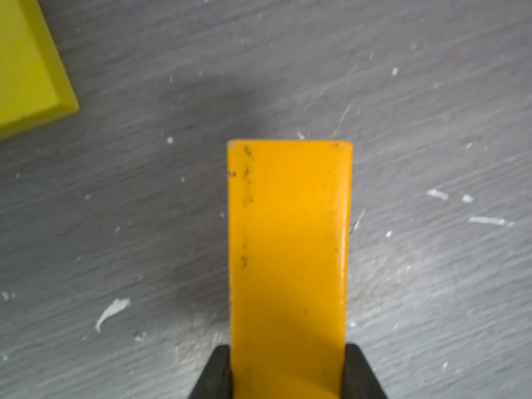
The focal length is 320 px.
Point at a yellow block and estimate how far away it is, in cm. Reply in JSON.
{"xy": [289, 180], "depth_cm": 7.3}
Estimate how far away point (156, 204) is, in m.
0.12
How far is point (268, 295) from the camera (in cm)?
7.5
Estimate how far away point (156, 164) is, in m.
0.12
